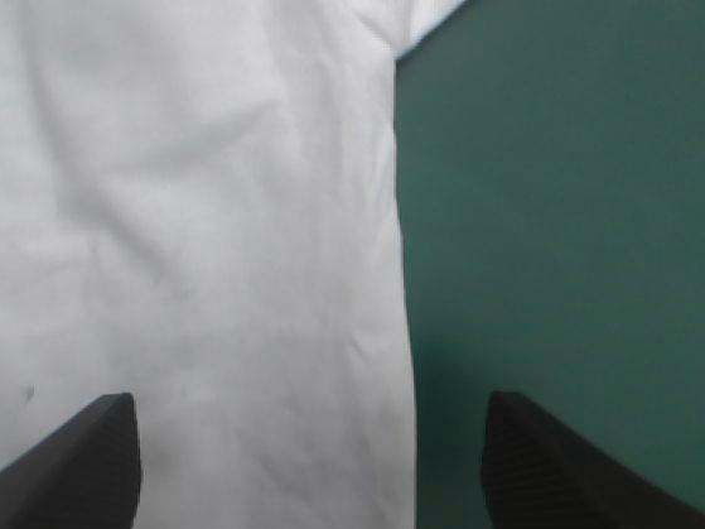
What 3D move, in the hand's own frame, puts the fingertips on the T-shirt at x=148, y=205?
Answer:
3.8 cm left, 3.5 cm up, 4.4 cm forward.
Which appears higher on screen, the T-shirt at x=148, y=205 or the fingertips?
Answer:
The T-shirt at x=148, y=205.
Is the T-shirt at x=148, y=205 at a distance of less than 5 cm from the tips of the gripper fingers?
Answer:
No.
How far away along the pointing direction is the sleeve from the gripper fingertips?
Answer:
Approx. 6.1 cm.
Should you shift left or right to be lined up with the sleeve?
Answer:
Right.
